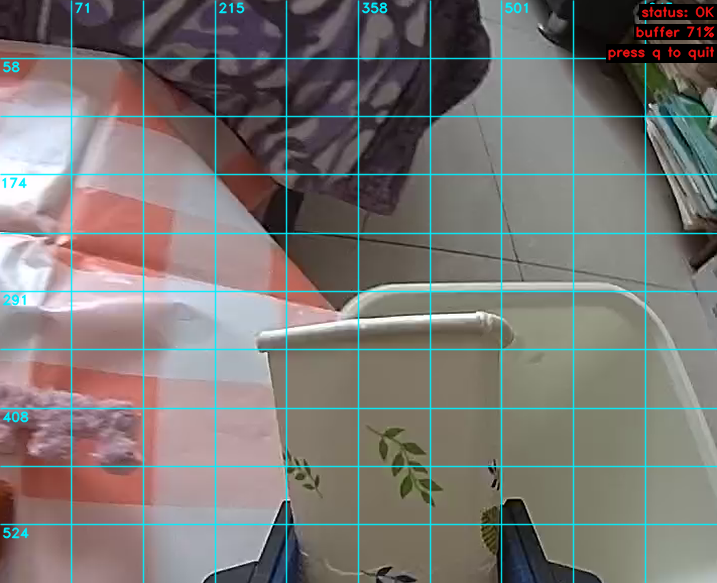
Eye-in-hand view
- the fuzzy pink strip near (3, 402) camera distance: 210 mm
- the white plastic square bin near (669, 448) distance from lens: 344 mm
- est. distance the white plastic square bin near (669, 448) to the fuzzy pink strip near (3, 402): 362 mm
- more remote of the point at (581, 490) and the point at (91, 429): the point at (581, 490)
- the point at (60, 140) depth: 310 mm
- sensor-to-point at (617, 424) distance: 386 mm
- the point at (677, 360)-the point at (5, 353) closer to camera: the point at (5, 353)
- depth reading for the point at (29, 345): 233 mm
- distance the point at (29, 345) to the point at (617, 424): 354 mm
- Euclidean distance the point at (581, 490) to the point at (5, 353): 386 mm
